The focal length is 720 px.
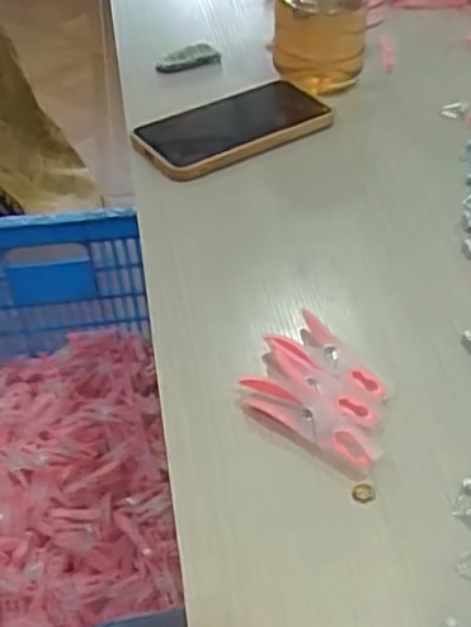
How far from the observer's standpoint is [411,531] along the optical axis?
0.343m

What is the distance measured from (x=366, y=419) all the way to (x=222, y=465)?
3.17 inches

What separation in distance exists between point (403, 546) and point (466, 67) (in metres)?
0.525

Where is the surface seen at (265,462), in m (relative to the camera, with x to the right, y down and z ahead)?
(0.017, 0.080, 0.379)

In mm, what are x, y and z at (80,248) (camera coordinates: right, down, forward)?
(-223, -93, 1118)

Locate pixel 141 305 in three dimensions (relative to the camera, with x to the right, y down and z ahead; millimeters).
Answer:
(-146, -9, 1201)

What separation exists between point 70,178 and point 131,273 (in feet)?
1.669

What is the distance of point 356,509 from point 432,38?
0.556 m

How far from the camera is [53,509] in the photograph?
98.4 centimetres

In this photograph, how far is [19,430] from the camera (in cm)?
106.8

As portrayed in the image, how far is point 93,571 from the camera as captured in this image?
947 millimetres

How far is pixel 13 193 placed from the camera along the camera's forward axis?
1430 millimetres

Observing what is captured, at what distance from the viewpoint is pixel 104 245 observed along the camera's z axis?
1.117 meters

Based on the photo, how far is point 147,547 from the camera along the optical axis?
3.129 ft

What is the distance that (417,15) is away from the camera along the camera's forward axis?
0.771m

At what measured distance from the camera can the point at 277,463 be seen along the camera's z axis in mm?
377
